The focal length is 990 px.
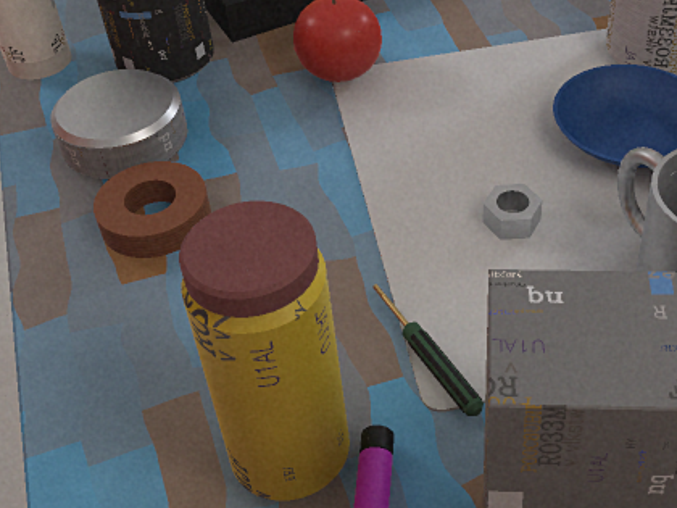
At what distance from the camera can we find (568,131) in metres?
0.651

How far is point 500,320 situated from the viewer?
0.352m

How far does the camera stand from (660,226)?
0.495 meters

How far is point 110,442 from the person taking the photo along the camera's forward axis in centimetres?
53.8

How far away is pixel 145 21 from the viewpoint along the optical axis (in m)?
0.709

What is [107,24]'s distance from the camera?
0.729 metres
